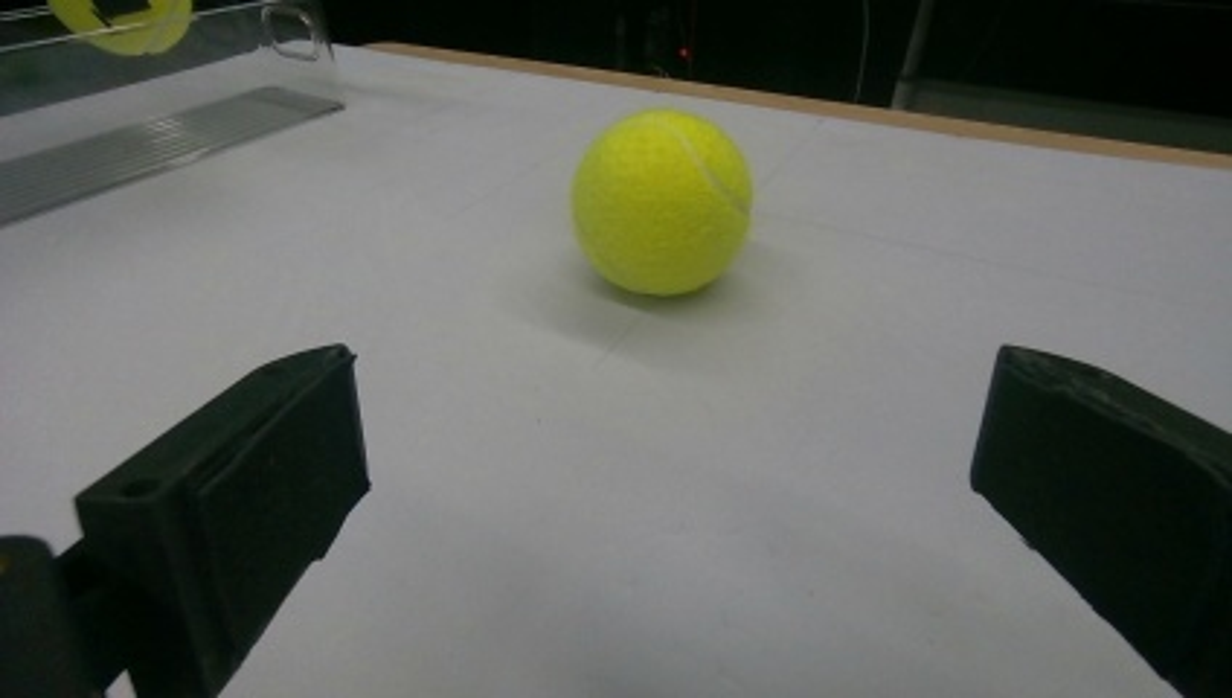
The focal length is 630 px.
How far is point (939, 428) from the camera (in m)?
0.189
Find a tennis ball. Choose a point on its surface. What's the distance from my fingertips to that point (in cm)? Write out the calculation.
Where the fingertips would meet: pixel (664, 385), depth ≈ 11.2 cm
Tennis ball: pixel (661, 178), depth ≈ 20.2 cm
Forward = object depth - fingertip depth = 20.2 - 11.2 = 9.0 cm
Right of the fingertips ≈ 0.6 cm
Down from the fingertips ≈ -6.1 cm
Straight-line distance = √(forward² + right² + down²) = √(9.0² + 0.6² + (-6.1)²) = 10.9 cm
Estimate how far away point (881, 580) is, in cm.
15.1
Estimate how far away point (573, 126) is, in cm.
39.7
